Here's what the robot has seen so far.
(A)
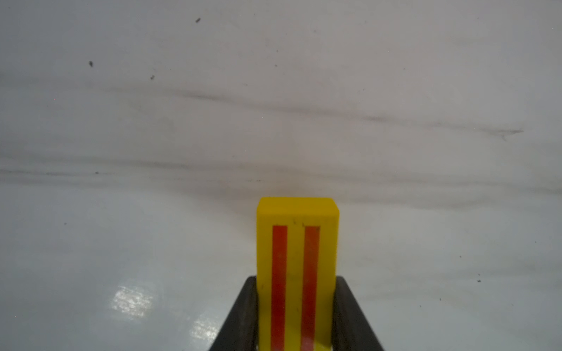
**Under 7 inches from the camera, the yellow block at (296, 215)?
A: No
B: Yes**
B: Yes

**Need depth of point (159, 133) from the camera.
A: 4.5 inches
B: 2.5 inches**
A: 4.5 inches

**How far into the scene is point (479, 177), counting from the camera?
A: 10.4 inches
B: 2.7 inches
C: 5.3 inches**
C: 5.3 inches

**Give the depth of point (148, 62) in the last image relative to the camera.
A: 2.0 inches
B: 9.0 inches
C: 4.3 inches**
C: 4.3 inches

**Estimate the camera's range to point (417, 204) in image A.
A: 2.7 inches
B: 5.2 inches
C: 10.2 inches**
B: 5.2 inches

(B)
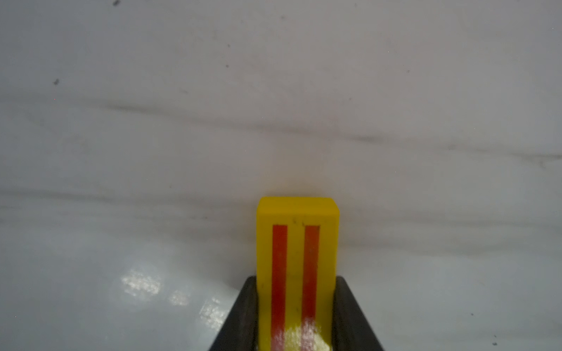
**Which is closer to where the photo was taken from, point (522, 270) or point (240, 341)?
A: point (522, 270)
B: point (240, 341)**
B: point (240, 341)

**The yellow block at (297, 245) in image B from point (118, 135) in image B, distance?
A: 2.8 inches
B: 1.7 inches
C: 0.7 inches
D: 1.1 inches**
A: 2.8 inches

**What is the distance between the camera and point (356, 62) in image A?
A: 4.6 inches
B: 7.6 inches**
A: 4.6 inches

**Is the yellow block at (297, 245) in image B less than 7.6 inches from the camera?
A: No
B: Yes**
B: Yes

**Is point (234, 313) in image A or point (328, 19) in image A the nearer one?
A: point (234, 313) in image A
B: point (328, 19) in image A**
A: point (234, 313) in image A

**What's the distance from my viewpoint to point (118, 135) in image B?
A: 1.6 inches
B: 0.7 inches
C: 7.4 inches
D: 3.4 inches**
D: 3.4 inches

